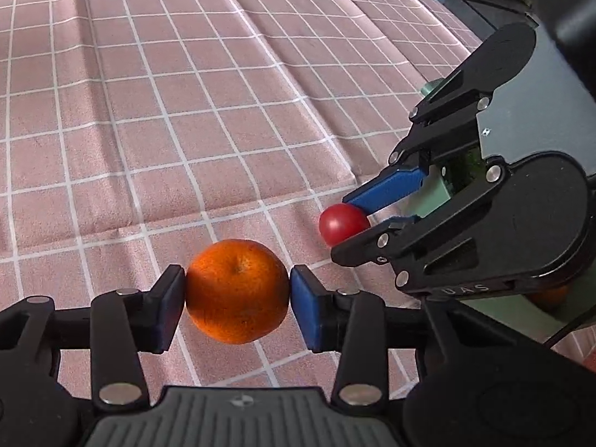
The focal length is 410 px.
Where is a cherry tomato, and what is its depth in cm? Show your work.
Pixel: (341, 221)
Edges: (319, 232), (362, 210)
Apparent size = √((362 − 319)² + (232 − 210)²) = 48 px
Physical size ≈ 2.8 cm
Depth = focal length × physical size ÷ apparent size = 410 × 2.8 ÷ 48 = 23.9 cm
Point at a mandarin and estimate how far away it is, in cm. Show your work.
Pixel: (234, 282)
Edges: (237, 239), (237, 344)
Apparent size = 344 − 239 = 105 px
Physical size ≈ 3.9 cm
Depth = focal length × physical size ÷ apparent size = 410 × 3.9 ÷ 105 = 15.2 cm
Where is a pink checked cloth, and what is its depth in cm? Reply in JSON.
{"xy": [64, 134], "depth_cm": 25.6}
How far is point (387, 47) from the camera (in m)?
0.43
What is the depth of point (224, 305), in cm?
13.8
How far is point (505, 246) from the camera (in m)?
0.11
